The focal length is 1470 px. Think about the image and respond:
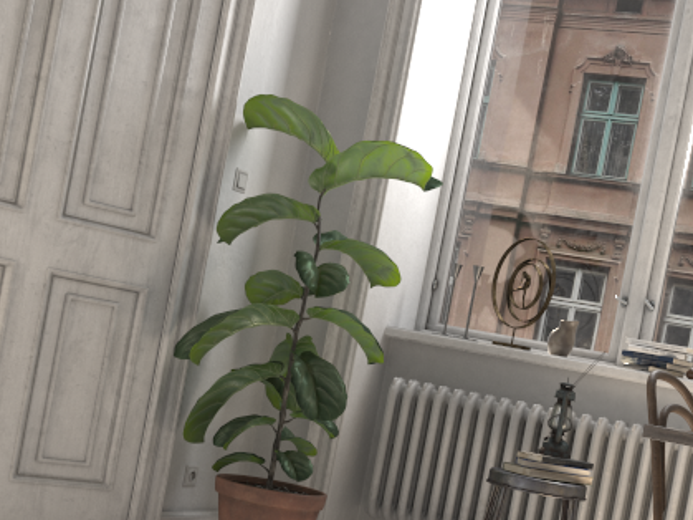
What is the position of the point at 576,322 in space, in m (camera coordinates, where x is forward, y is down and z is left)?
(5.43, 0.23, -0.86)

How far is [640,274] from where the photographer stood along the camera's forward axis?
5.52m

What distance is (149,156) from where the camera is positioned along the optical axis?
5011 millimetres

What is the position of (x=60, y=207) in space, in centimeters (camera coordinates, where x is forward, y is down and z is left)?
(479, -16, 92)

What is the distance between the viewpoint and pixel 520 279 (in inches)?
228

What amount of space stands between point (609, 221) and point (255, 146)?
4.56 feet

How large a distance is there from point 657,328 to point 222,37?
1929 mm

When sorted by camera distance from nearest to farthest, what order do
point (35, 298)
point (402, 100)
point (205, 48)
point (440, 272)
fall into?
point (35, 298) < point (205, 48) < point (402, 100) < point (440, 272)

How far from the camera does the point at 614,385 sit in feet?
17.4

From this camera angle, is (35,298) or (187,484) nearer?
(35,298)

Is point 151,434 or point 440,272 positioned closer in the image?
point 151,434

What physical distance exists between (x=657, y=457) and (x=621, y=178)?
7.40ft

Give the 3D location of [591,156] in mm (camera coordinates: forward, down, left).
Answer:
(5732, -400, -953)

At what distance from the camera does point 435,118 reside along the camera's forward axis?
583 centimetres

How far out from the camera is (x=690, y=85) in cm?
557

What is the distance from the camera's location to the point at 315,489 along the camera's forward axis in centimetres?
518

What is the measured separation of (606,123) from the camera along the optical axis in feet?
18.8

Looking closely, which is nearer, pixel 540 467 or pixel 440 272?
pixel 540 467

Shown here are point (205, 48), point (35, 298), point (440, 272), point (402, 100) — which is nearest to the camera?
point (35, 298)

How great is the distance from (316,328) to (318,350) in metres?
0.08

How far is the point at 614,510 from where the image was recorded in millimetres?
5054

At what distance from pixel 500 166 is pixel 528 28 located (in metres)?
0.56

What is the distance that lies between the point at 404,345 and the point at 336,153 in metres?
0.95
